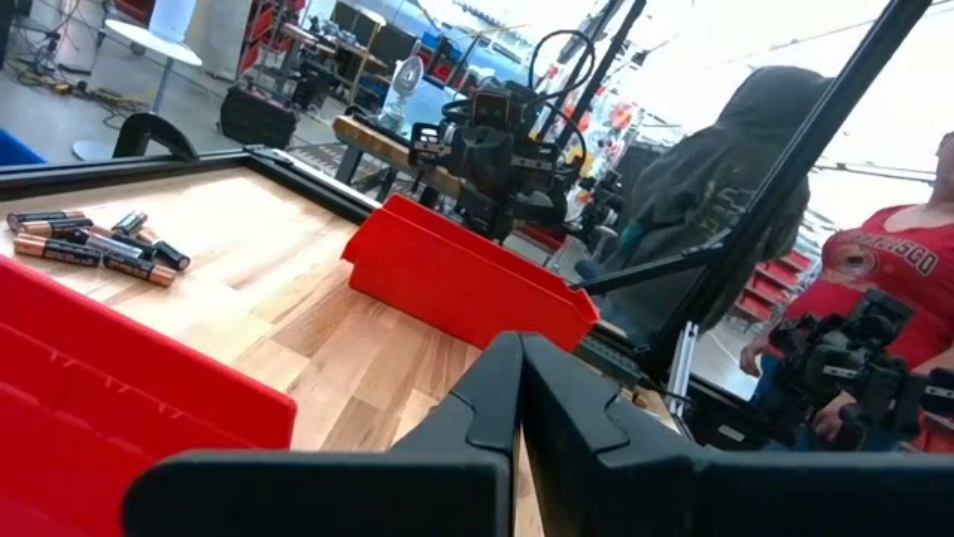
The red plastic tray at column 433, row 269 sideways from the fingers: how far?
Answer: Left 6.5 cm
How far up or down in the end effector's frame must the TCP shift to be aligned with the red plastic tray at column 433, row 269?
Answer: Down 12.6 cm
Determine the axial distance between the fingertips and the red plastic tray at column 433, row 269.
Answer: 41.5 cm
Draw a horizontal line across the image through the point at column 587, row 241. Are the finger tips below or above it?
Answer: Below
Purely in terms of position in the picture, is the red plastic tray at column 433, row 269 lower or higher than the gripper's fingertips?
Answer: Higher
